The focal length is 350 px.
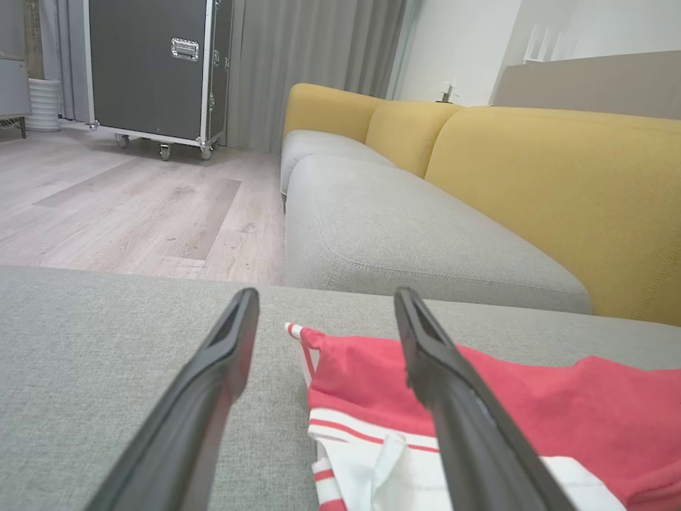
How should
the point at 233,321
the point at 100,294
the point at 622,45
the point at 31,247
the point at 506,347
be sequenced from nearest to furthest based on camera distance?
the point at 233,321 < the point at 100,294 < the point at 506,347 < the point at 31,247 < the point at 622,45

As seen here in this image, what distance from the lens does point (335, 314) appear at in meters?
0.331

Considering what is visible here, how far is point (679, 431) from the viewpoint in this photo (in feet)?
0.735

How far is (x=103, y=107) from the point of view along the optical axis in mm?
2122

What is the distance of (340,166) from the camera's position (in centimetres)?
124.3

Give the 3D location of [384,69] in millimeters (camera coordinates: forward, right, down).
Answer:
(3401, 421, -1787)

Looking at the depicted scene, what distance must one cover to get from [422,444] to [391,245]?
18.22 inches

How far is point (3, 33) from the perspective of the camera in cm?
223.3

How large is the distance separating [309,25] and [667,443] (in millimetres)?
3679

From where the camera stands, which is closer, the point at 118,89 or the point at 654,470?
the point at 654,470

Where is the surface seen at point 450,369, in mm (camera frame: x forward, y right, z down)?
(73, 23, 24)

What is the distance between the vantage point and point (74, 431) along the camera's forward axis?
0.164 meters

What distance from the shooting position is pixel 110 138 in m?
2.643

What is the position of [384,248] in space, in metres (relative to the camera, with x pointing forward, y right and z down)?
(0.604, 0.076, -0.011)

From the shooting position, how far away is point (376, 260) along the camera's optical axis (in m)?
0.578

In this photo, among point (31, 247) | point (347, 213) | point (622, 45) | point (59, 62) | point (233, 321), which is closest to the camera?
point (233, 321)

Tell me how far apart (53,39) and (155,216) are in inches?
107.45

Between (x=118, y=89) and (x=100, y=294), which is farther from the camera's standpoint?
(x=118, y=89)

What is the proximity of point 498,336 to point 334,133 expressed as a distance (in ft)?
8.295

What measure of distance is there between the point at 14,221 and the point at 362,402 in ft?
4.894

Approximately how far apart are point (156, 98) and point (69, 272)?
89.52 inches

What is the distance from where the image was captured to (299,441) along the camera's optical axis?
18.6cm

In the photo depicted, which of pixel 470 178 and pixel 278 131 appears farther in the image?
pixel 278 131
